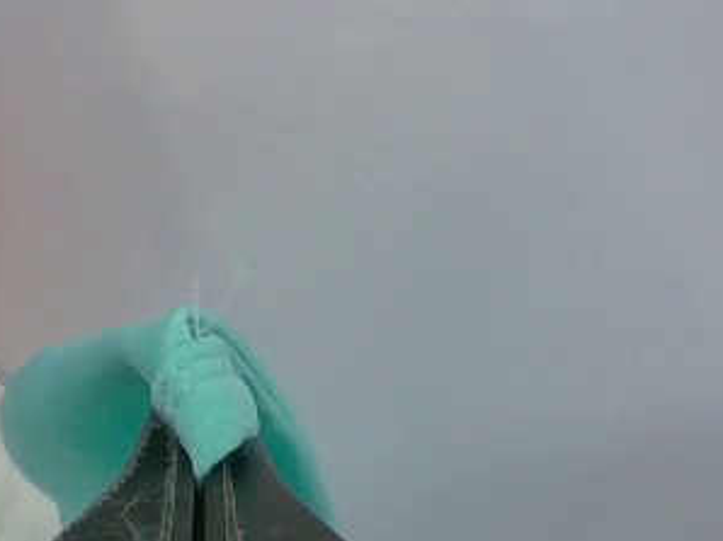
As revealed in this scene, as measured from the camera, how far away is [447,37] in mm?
538

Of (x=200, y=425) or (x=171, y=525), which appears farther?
(x=200, y=425)

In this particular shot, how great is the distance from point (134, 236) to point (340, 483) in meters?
0.245

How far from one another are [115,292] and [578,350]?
0.363m

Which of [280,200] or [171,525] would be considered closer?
[171,525]

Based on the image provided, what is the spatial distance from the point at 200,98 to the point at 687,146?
30.0 cm

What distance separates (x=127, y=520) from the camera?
9.2 centimetres

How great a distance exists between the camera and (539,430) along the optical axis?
2.047 feet

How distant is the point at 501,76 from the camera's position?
53.5cm

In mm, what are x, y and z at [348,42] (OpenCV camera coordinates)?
(-9, -134, 566)

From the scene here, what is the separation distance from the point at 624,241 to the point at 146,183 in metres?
0.331

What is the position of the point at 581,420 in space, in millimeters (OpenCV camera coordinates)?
(132, 93, 608)

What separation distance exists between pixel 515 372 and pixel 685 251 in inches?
5.18

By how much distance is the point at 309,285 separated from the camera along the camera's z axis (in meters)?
0.655

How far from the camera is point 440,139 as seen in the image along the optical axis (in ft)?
1.861

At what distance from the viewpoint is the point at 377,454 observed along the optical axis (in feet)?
2.279

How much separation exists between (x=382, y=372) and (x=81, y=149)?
27.8 cm

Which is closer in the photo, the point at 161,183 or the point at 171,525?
the point at 171,525

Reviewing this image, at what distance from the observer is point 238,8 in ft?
1.926

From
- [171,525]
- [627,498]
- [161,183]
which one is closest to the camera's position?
[171,525]

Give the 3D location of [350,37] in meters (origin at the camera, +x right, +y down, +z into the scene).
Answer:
(-0.008, -0.136, 0.563)

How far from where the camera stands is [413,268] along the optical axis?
0.613 metres

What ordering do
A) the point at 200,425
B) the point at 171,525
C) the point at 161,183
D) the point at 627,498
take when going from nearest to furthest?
the point at 171,525 → the point at 200,425 → the point at 627,498 → the point at 161,183
